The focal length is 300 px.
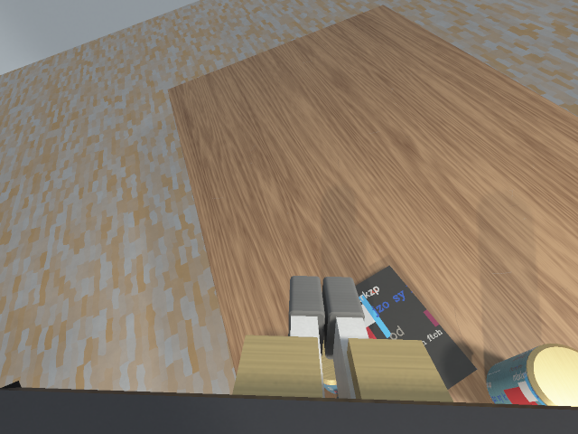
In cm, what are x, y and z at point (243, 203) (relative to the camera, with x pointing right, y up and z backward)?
(-9.8, 2.8, -63.8)

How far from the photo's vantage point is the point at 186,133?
821mm

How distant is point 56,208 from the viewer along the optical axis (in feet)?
6.532

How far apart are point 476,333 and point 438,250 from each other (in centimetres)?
13.4

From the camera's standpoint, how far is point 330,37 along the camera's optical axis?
96.8cm

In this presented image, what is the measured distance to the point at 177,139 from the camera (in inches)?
85.39

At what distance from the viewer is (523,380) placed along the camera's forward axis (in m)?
0.297

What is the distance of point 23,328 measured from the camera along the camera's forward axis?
1.510 m

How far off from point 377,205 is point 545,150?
0.339m

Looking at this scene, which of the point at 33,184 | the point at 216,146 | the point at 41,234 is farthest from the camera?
the point at 33,184

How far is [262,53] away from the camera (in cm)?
99.4

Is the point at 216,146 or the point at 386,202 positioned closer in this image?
the point at 386,202

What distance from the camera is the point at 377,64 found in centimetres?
83.3

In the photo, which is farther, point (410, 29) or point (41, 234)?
point (41, 234)

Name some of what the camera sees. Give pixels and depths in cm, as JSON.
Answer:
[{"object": "book", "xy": [409, 322], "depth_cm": 43.4}, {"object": "can", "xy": [536, 377], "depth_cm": 28.4}]

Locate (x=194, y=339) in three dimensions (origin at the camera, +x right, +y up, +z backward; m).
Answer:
(-0.419, -0.543, -1.312)

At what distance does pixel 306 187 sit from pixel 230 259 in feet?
0.709

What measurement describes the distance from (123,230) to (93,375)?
2.566ft
